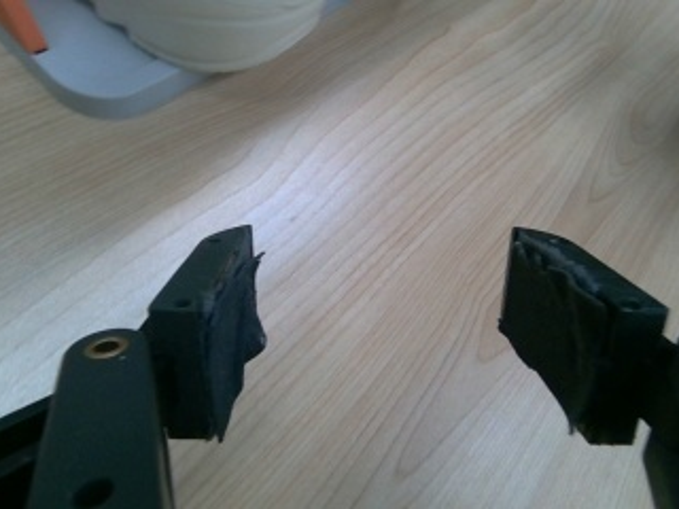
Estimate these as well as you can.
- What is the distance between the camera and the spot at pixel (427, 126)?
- 23.4 centimeters
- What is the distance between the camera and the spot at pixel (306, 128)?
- 20.7 centimeters
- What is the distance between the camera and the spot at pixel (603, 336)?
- 7.4 centimeters
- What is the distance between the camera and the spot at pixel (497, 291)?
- 20.9 centimeters
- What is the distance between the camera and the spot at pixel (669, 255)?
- 26.3 centimeters
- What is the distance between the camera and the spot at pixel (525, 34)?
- 29.9 centimeters
